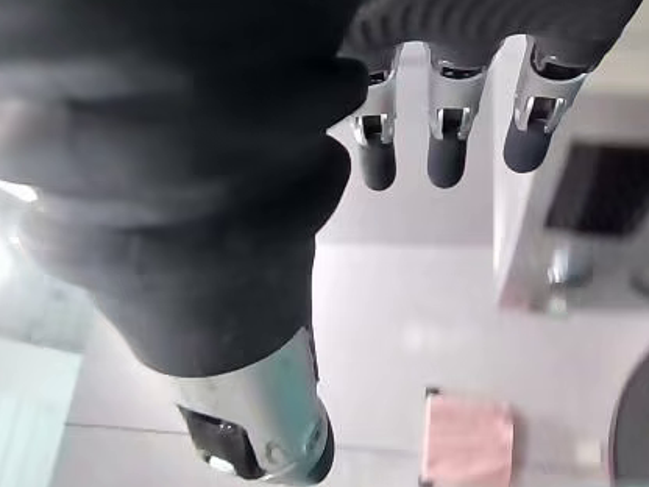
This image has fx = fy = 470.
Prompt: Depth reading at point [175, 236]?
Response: 0.064 meters.

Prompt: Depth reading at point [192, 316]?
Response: 0.071 meters.

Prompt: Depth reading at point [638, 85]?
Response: 0.314 meters.

